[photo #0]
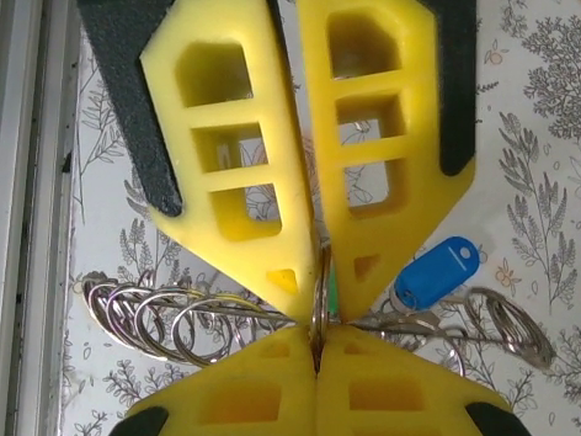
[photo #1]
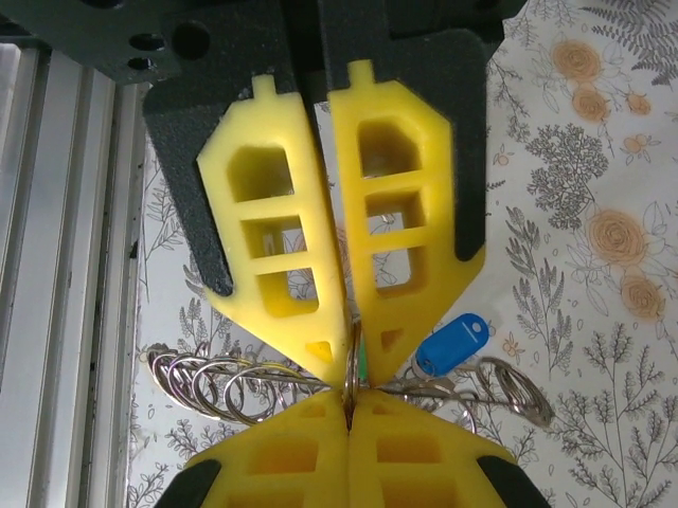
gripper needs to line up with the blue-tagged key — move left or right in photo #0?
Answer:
right
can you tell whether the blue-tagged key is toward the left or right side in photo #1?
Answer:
right
